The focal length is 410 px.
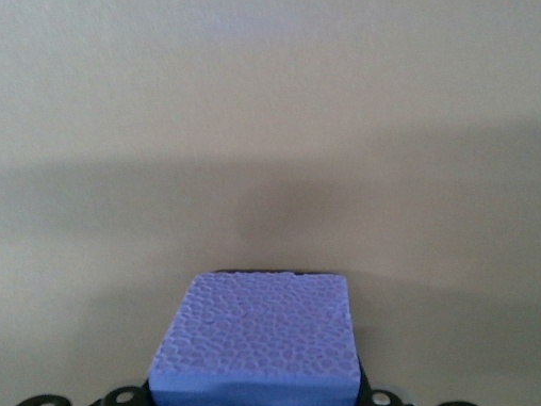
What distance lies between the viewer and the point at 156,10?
0.141 m

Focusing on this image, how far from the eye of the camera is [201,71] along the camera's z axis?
146 mm

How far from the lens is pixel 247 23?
0.139 meters

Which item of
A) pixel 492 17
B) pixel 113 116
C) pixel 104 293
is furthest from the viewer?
pixel 104 293

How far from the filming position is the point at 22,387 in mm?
201

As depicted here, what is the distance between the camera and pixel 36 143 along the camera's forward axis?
16.1 cm

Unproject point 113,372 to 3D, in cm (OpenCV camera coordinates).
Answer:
(-7.3, 7.9, 19.3)

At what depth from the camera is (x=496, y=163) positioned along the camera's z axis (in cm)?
14.6

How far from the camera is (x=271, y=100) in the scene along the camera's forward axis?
14.6 centimetres

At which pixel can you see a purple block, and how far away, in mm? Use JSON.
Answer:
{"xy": [257, 352], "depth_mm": 113}

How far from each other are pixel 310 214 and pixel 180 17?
82 mm

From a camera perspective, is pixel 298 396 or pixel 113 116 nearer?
pixel 298 396

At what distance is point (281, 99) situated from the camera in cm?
14.6

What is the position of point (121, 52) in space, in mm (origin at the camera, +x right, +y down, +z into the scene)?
(-51, -52, 146)

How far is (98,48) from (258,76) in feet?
0.184

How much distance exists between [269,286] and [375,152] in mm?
61

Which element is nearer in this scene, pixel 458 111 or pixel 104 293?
pixel 458 111

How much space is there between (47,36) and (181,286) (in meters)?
0.104
